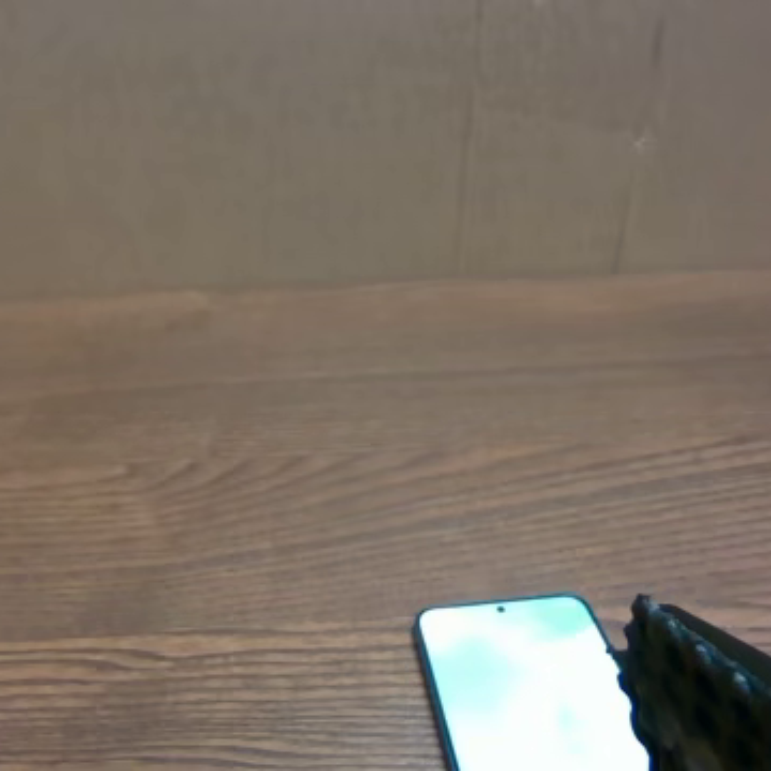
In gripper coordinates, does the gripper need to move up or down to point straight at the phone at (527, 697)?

down

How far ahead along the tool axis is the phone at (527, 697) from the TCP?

~0.115 m

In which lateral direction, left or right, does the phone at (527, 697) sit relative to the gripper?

right

